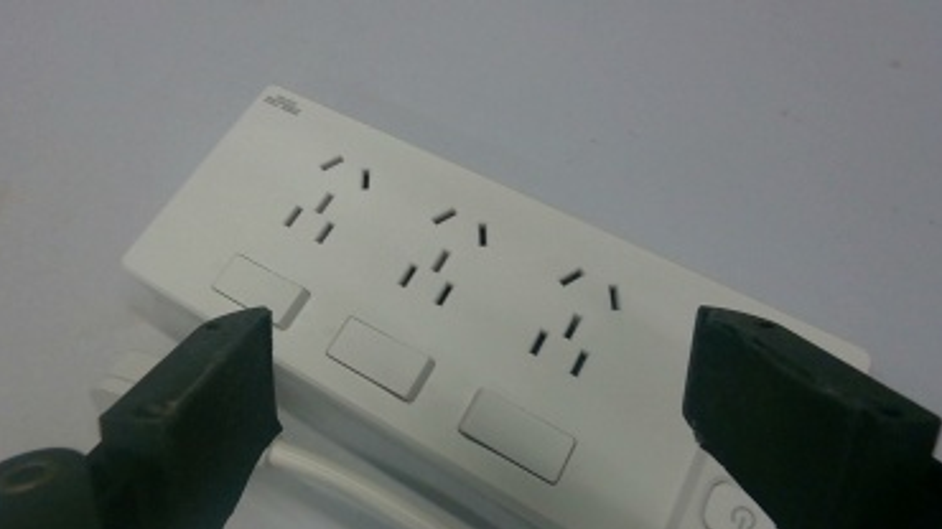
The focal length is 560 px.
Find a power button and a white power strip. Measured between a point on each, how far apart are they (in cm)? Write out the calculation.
Power button: pixel (734, 517), depth: about 13.6 cm
White power strip: pixel (485, 329), depth: about 16.1 cm
Gap in the image plane: about 7.5 cm
Depth gap = 16.1 - 13.6 = 2.5 cm
Total distance = sqrt(gap in the image plane^2 + depth gap^2) = sqrt(7.5^2 + 2.5^2) = 7.9 cm
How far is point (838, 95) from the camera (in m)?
0.213
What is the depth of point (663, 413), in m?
0.148
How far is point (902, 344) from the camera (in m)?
0.176
